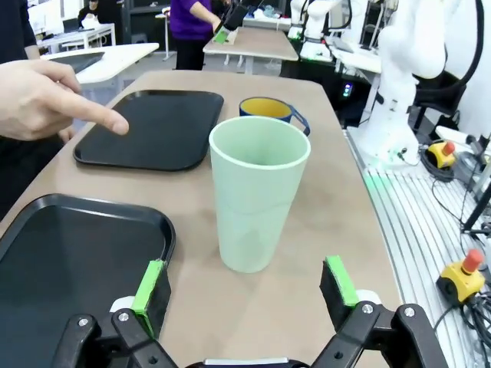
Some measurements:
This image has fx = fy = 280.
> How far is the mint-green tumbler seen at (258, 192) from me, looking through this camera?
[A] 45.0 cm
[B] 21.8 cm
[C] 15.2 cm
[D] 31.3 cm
[B]
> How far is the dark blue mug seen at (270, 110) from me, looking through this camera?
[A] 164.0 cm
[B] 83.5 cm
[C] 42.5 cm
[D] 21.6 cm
[C]
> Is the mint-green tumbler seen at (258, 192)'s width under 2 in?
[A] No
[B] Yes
[A]
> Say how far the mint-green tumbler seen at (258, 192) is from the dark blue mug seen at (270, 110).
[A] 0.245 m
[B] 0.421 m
[A]
